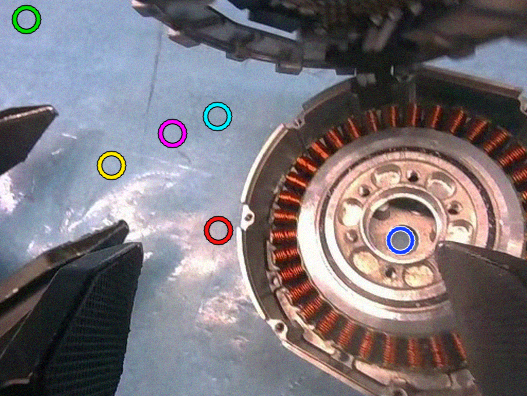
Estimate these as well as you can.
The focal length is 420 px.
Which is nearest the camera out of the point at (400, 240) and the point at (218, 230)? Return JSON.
{"estimate": "point at (400, 240)"}
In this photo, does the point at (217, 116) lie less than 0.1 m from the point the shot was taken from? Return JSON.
{"estimate": false}
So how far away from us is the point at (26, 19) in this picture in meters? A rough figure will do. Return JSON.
{"estimate_m": 0.27}
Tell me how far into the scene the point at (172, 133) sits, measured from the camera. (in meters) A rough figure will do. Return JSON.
{"estimate_m": 0.20}
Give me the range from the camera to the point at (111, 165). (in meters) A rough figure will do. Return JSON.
{"estimate_m": 0.21}
